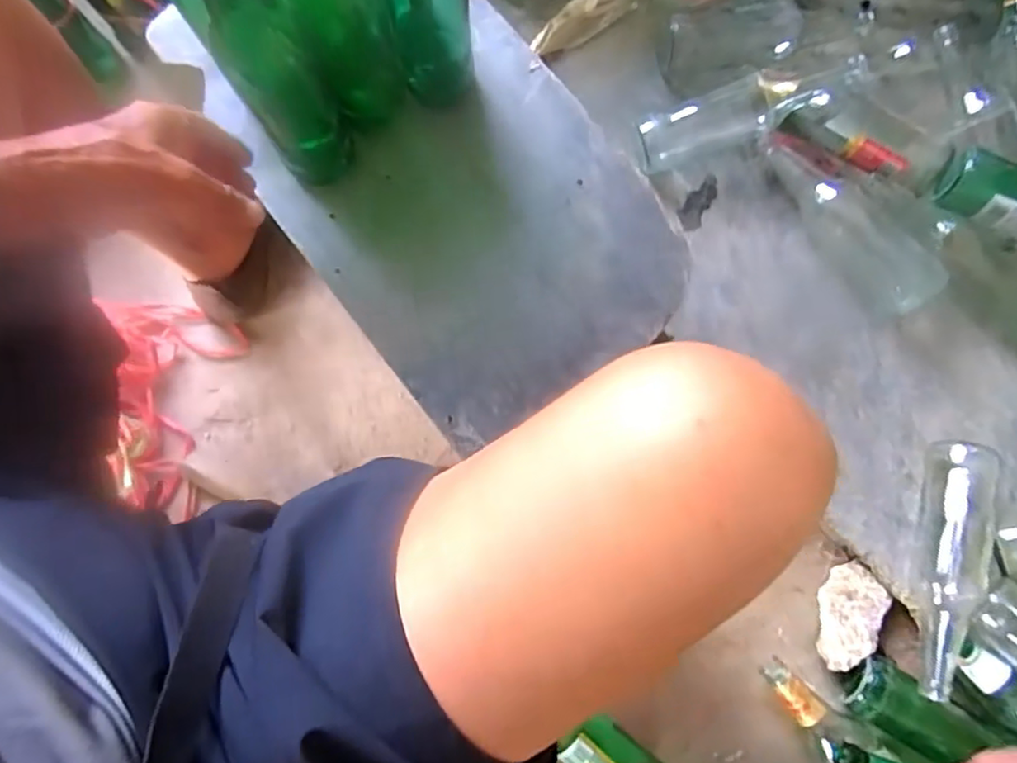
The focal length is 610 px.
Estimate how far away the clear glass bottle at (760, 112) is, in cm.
75.0
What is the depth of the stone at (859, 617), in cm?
69.4
